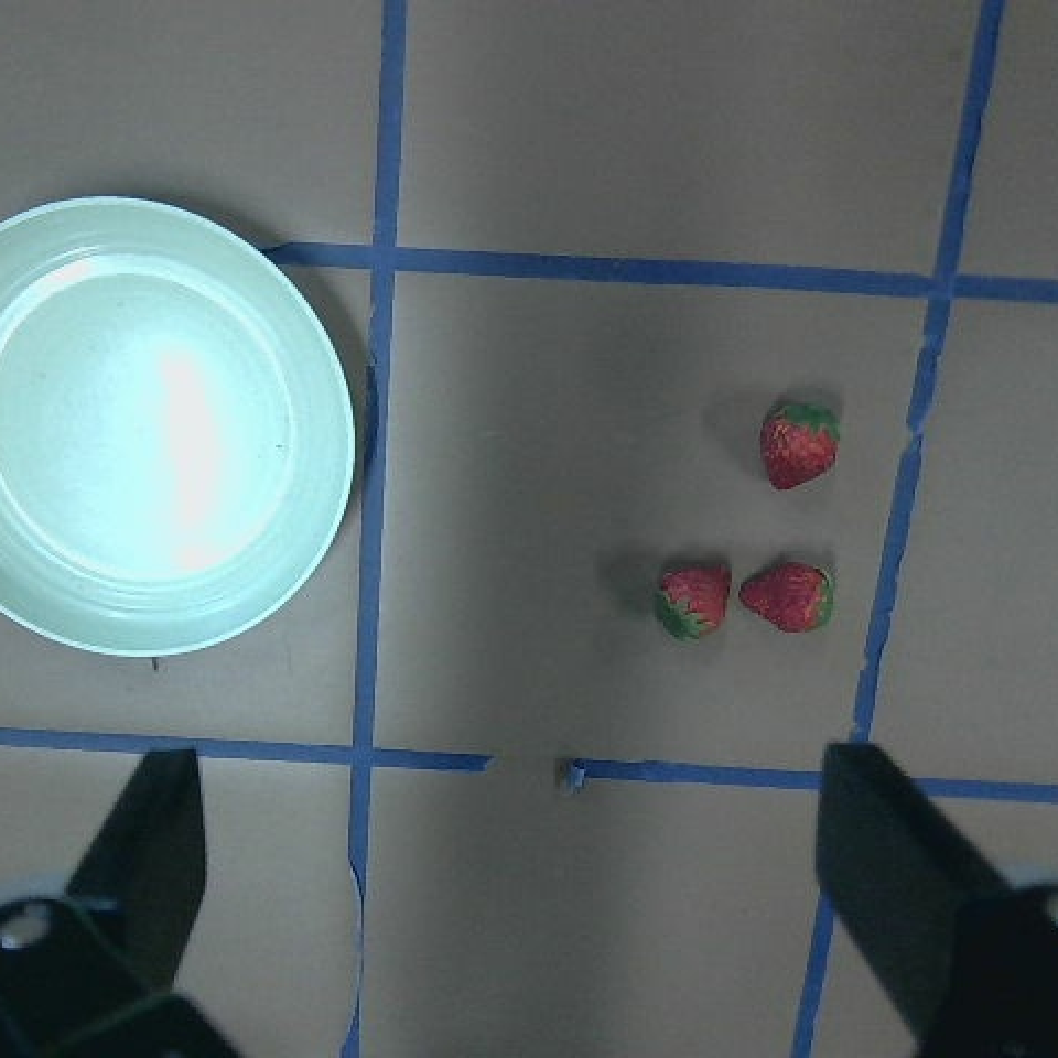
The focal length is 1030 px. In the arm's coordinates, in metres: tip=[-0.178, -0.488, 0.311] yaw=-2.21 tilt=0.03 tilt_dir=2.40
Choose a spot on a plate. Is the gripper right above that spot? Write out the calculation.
Plate: pixel (124, 406)
Spot straight below the gripper: (477, 446)
Error right in the picture ≈ -0.154 m
Error up in the picture ≈ 0.021 m
Picture right, in the arm's axes = (cos(yaw), sin(yaw)) = (cos(-2.21), sin(-2.21)) = (-0.597, -0.803)
Picture up, in the arm's axes = (-sin(yaw), cos(yaw)) = (0.803, -0.597)
Move = error right × picture right + error up × picture up = -0.154 × (-0.597, -0.803) + 0.021 × (0.803, -0.597) = (0.109, 0.111) m
Goal = tip + move = (-0.178, -0.488) + (0.109, 0.111) = (-0.069, -0.377) m
Distance to move = √(0.109² + 0.111²) = 0.156 m
Lined up (within 0.02 m)? 0.156 ≥ 0.02, so no
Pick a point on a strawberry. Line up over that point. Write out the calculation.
Strawberry: pixel (796, 435)
Spot straight below the gripper: (477, 446)
Error right in the picture ≈ 0.132 m
Error up in the picture ≈ 0.007 m
Picture right, in the arm's axes = (cos(yaw), sin(yaw)) = (cos(-2.21), sin(-2.21)) = (-0.597, -0.803)
Picture up, in the arm's axes = (-sin(yaw), cos(yaw)) = (0.803, -0.597)
Move = error right × picture right + error up × picture up = 0.132 × (-0.597, -0.803) + 0.007 × (0.803, -0.597) = (-0.073, -0.110) m
Goal = tip + move = (-0.178, -0.488) + (-0.073, -0.110) = (-0.251, -0.598) m
Distance to move = √((-0.073)² + (-0.110)²) = 0.132 m
Already lined up (within 0.02 m)? 0.132 ≥ 0.02, so no
